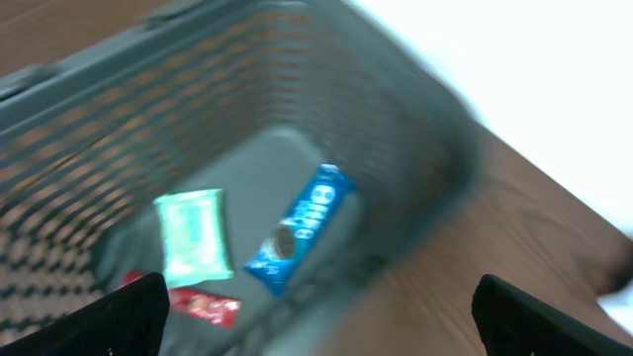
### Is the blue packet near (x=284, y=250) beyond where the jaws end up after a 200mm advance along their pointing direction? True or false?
True

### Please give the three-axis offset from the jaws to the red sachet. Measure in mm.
Left by 145mm / down by 263mm / forward by 230mm

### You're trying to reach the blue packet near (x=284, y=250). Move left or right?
Left

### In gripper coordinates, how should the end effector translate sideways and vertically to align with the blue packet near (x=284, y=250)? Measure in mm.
Left by 48mm / down by 212mm

